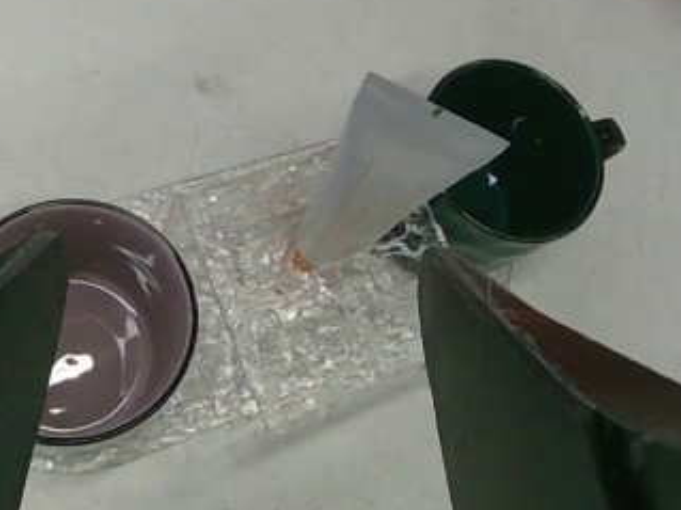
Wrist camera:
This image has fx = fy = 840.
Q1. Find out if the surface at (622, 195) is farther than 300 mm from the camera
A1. Yes.

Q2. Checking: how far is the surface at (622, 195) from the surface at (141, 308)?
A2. The distance is about 290 mm.

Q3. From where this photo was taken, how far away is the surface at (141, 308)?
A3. It's 361 mm away.

